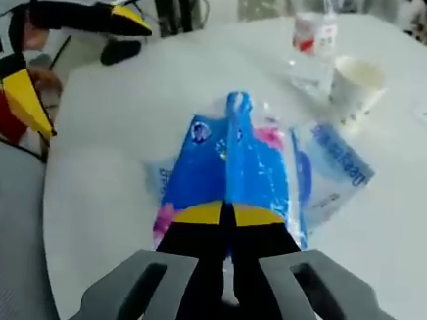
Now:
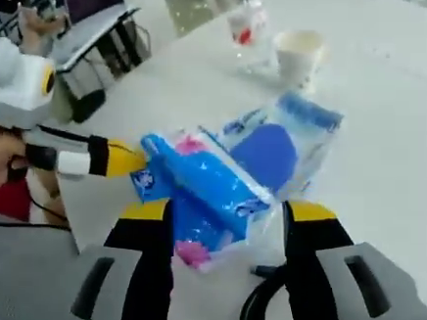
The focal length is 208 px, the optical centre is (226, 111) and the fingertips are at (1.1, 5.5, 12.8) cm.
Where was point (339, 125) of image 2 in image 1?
[366, 182]
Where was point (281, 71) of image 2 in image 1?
[330, 98]
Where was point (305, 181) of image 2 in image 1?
[307, 229]
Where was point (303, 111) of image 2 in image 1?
[336, 150]
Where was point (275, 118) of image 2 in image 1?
[305, 146]
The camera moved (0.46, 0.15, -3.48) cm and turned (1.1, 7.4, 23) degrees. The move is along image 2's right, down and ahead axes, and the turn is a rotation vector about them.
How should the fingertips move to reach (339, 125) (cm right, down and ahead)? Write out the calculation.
Match in image 1: (366, 182)
Lens distortion: too large to triangulate
Depth by eye ≈ 21.8 cm
Right of the camera ≈ 13.2 cm
Down from the camera ≈ 1.6 cm
From the fingertips = (right, down, depth) - fingertips = (13.2, 1.6, 21.8) - (1.1, 5.5, 12.8) = (12.1, -3.9, 9.0) cm
Is that point where the fingertips would close? no
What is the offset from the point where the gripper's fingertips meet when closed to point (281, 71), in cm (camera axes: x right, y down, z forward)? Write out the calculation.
Match in image 1: (330, 98)
Lens distortion: too large to triangulate
Depth by eye ≈ 28.4 cm
Right of the camera ≈ 7.8 cm
Down from the camera ≈ -5.6 cm
From the fingertips = (right, down, depth) - fingertips = (7.8, -5.6, 28.4) - (1.1, 5.5, 12.8) = (6.7, -11.1, 15.6) cm
Is that point where the fingertips would close? no
